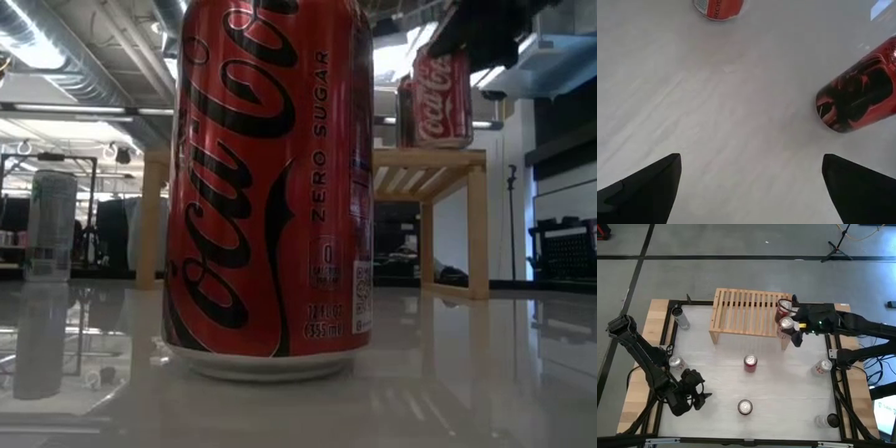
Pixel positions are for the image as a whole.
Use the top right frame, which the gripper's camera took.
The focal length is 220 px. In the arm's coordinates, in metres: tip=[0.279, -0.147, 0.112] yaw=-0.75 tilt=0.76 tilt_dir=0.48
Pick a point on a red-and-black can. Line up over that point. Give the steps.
Red-and-black can: at (877, 80)
Where the gripper would land: (704, 183)
Error right in the image ≈ 0.132 m
Error up in the image ≈ 0.084 m
Image right, in the arm's axes = (cos(yaw), sin(yaw)) = (cos(-0.75), sin(-0.75)) = (0.732, -0.682)
Image up, in the arm's axes = (-sin(yaw), cos(yaw)) = (0.682, 0.732)
Move = error right · image right + error up · image up = 0.132 · (0.732, -0.682) + 0.084 · (0.682, 0.732) = (0.154, -0.029) m
Goal = tip + move = (0.279, -0.147) + (0.154, -0.029) = (0.433, -0.176) m
Length of the move = √(0.154² + (-0.029)²) = 0.157 m
Already lined up (within 0.02 m)? 0.157 ≥ 0.02, so no
